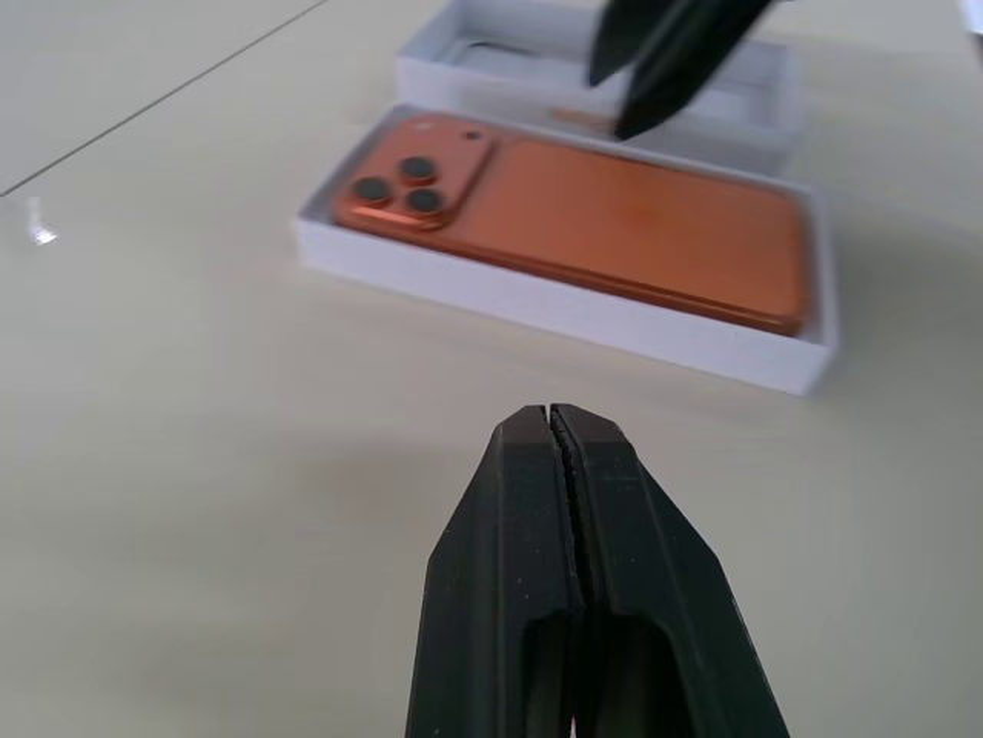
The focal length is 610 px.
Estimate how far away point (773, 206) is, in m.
0.211
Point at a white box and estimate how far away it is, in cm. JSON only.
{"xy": [507, 60], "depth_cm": 31.3}
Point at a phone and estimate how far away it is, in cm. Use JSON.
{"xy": [650, 226], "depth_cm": 20.1}
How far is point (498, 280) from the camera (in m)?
0.190
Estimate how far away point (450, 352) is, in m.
0.188
